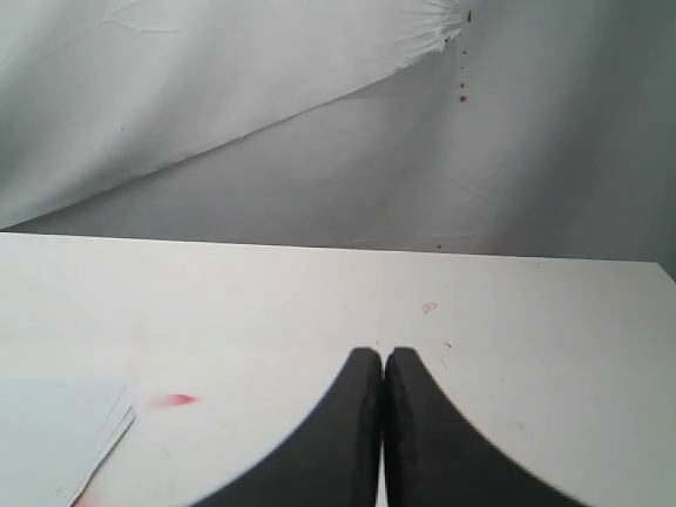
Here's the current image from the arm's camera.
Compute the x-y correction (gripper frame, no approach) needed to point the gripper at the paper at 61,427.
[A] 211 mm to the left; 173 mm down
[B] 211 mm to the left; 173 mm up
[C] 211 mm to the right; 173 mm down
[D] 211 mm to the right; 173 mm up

[A] 211 mm to the left; 173 mm down

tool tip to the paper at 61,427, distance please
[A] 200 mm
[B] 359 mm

[B] 359 mm

